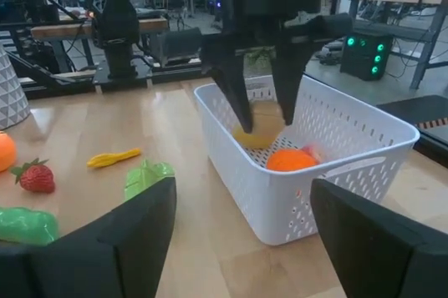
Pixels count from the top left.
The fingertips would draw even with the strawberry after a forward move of 16.7cm.
